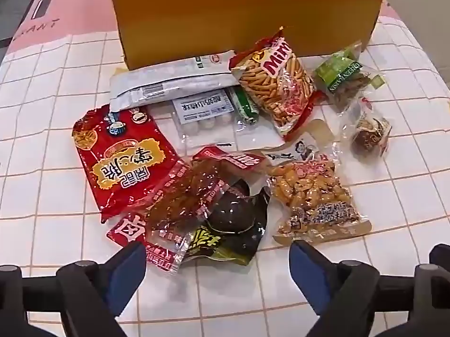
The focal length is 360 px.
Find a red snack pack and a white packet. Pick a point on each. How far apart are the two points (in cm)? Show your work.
Red snack pack: pixel (126, 158), depth ~ 30.3 cm
White packet: pixel (187, 77), depth ~ 34.5 cm
Difference across the image ~ 9.5 cm
Depth difference = 34.5 - 30.3 = 4.2 cm
Distance = sqrt(difference across the image**2 + depth difference**2) = sqrt(9.5**2 + 4.2**2) = 10.4 cm
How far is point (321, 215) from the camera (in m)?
0.280
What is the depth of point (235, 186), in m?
0.280
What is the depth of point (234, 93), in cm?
34.7
